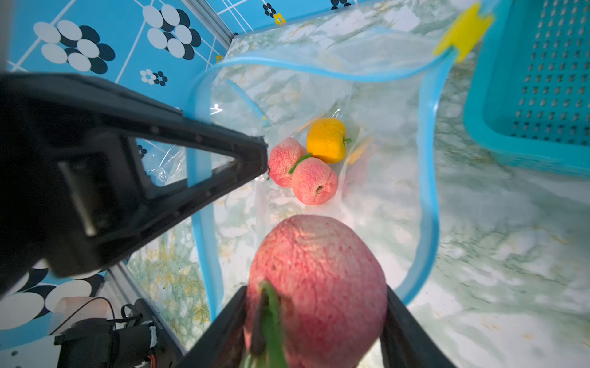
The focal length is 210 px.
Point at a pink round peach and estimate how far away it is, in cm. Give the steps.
Location: (314, 183)
Edge pixels: (296, 166), (330, 198)
Span in the image = √((330 − 296)² + (198 − 166)²) = 47 px
Actual span ≈ 6.5 cm
Distance = focal length × actual span ÷ span in the image = 210 × 6.5 ÷ 47 = 29.0 cm
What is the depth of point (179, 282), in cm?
42.3
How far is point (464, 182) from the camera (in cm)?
25.2
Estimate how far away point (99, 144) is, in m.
0.074
